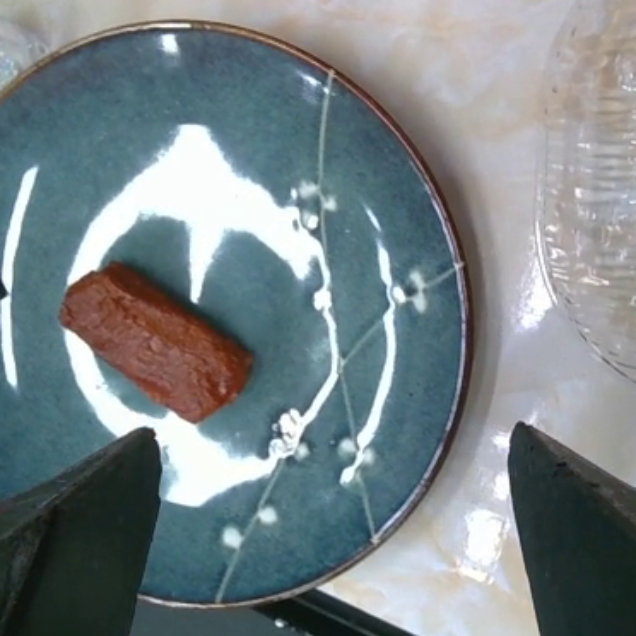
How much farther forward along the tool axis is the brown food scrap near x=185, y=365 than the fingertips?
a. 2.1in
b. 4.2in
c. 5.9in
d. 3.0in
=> d
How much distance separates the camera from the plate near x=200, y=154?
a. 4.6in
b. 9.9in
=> b
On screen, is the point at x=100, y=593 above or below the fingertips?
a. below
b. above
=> a
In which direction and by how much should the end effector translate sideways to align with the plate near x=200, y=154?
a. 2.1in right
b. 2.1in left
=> b
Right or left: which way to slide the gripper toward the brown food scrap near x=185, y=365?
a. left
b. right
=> a
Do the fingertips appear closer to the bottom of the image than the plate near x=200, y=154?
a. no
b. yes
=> b
